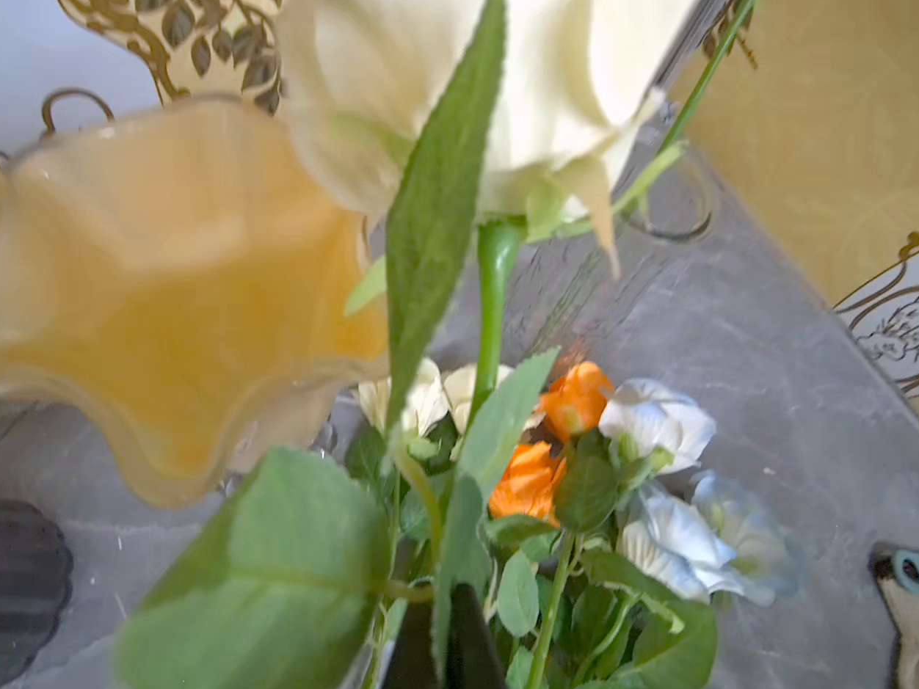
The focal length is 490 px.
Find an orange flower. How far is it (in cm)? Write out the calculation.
Location: (575, 401)
Endpoints: (548, 426), (607, 378)
Span in pixels = √((607 - 548)² + (426 - 378)²) = 76 px
True span ≈ 6.1 cm
Depth = focal length × true span / span in pixels = 490 × 6.1 / 76 = 39.3 cm
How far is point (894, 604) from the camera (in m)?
0.39
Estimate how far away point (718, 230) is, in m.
0.55
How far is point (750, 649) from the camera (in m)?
0.36
